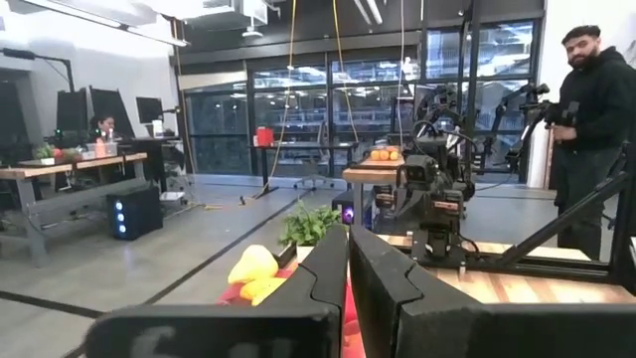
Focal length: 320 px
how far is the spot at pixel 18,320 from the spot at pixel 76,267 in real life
I'd say 0.77 m.
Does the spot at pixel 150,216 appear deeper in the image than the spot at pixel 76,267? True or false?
true
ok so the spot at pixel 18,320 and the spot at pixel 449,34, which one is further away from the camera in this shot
The farther one is the spot at pixel 449,34.
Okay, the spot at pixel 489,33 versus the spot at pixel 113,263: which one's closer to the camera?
That's the spot at pixel 113,263.
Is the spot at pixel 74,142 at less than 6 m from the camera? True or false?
true
